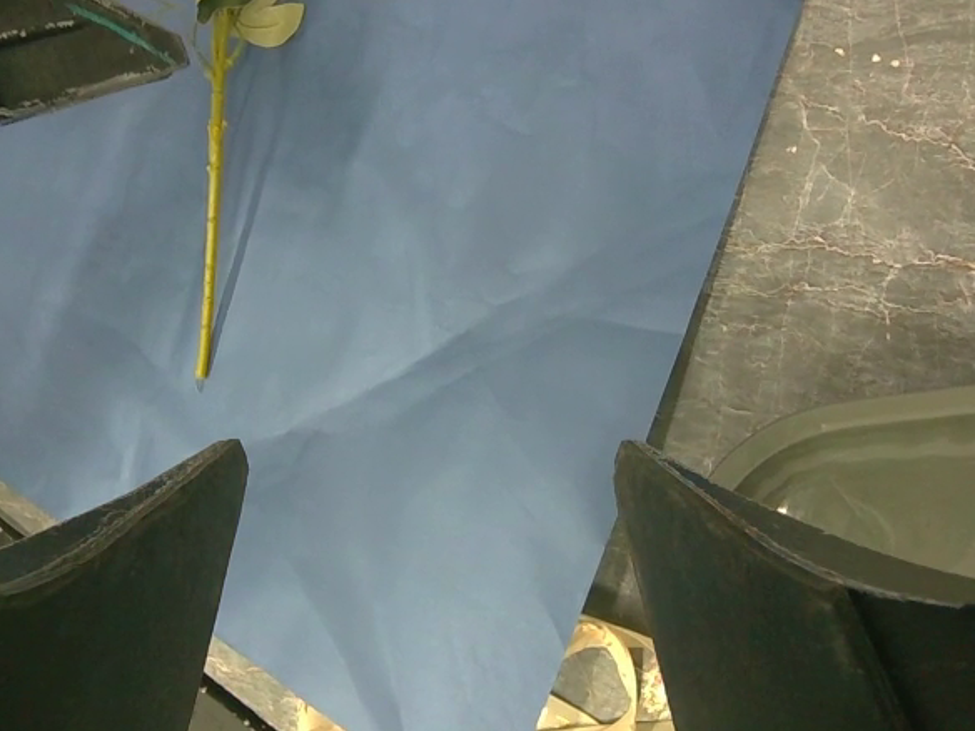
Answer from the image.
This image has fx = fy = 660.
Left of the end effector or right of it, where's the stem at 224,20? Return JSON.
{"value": "left"}
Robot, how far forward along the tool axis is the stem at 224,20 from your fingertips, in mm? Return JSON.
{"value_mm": 283}
